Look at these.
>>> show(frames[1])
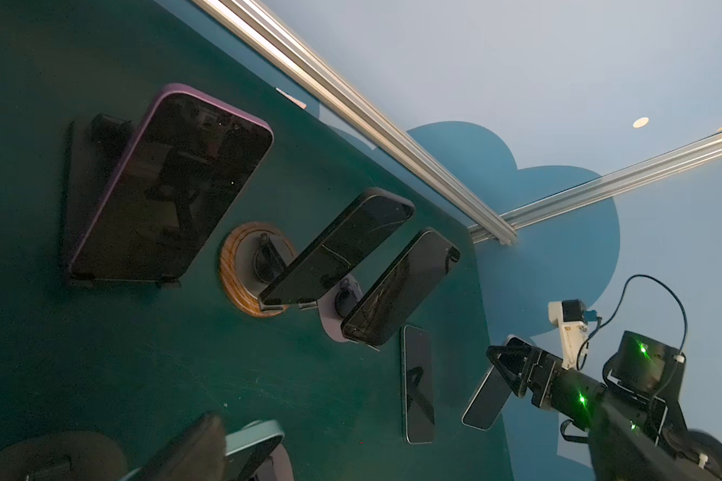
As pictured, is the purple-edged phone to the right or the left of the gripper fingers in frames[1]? left
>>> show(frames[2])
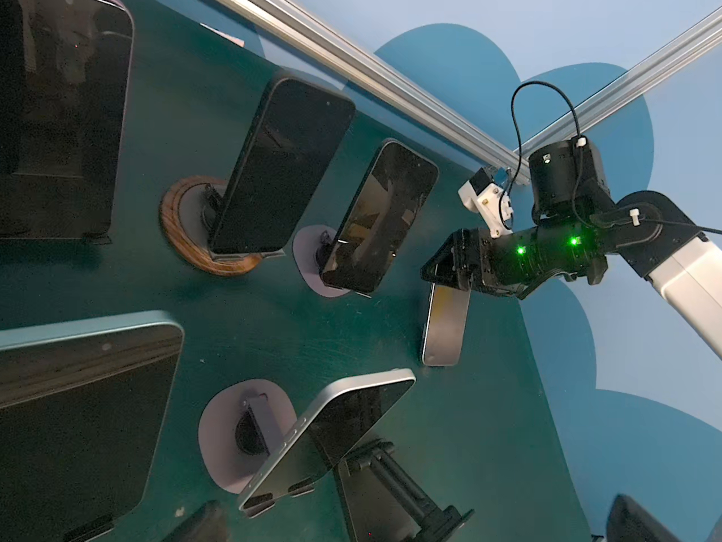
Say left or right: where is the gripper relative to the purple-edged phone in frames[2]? right
